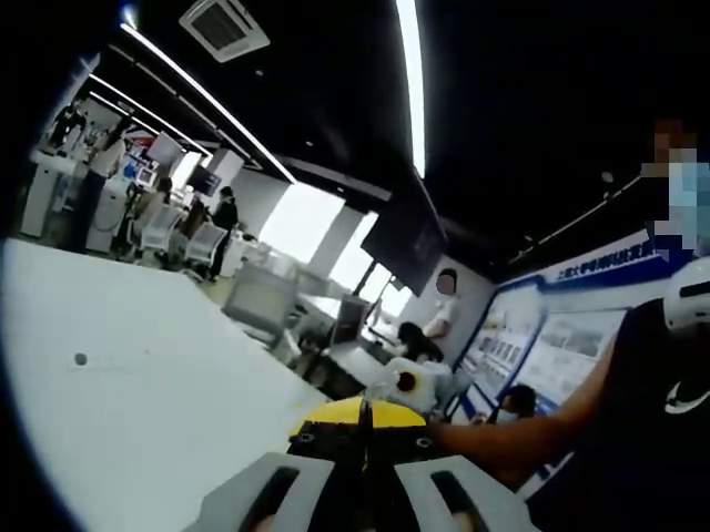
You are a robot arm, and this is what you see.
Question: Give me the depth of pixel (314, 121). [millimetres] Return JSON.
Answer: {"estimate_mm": 2669}

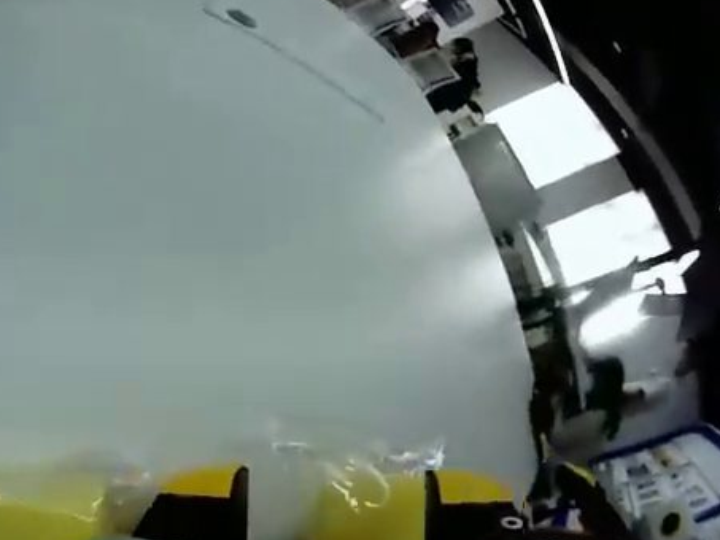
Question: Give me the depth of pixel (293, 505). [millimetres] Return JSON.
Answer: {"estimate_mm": 127}

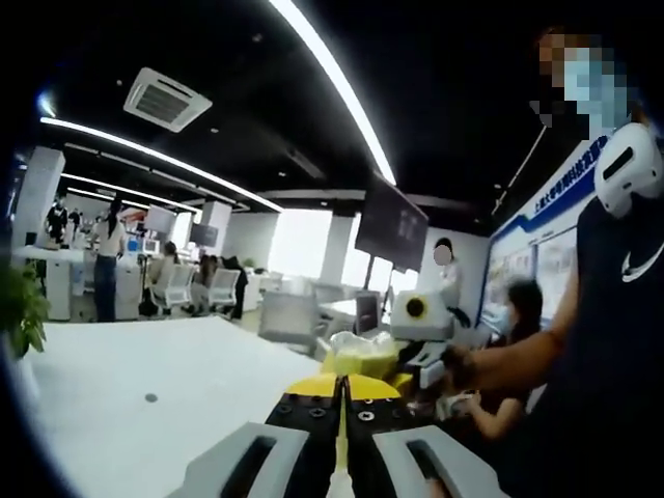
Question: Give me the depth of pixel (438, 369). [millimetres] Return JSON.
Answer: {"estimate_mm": 201}

